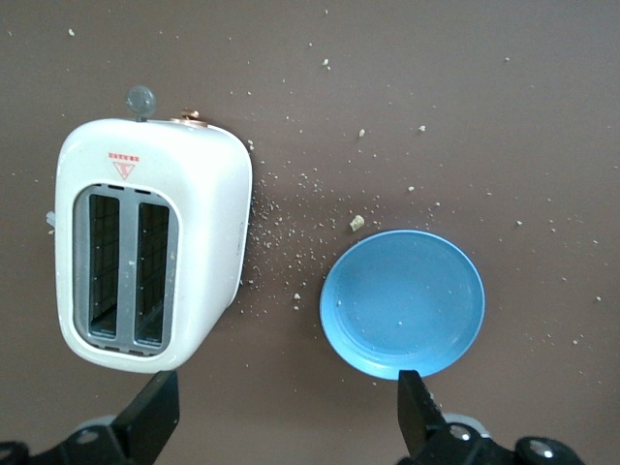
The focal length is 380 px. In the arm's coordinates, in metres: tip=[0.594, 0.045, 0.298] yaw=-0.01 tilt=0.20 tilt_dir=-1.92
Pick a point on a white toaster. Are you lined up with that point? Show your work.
White toaster: pixel (150, 248)
Spot straight below the gripper: (320, 220)
Gap right in the picture ≈ -0.148 m
Gap up in the picture ≈ 0.006 m (as if seen from straight overhead; perspective puts the point's pixel below the landing spot)
Picture right, in the arm's axes = (cos(yaw), sin(yaw)) = (cos(-0.01), sin(-0.01)) = (1.000, -0.010)
Picture up, in the arm's axes = (-sin(yaw), cos(yaw)) = (0.010, 1.000)
Move = gap right * picture right + gap up * picture up = -0.148 * (1.000, -0.010) + 0.006 * (0.010, 1.000) = (-0.148, 0.007) m
Target = tip + move = (0.594, 0.045) + (-0.148, 0.007) = (0.446, 0.052) m
Length of the move = sqrt((-0.148)^2 + 0.007^2) = 0.148 m
Lined up (within 0.02 m)? 0.148 >= 0.02, so no
